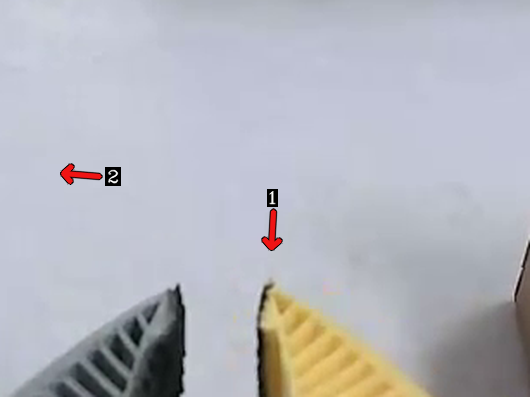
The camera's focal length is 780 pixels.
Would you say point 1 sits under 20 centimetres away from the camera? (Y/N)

N

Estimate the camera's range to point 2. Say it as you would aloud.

twenty-eight centimetres

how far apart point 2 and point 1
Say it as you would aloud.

eight centimetres

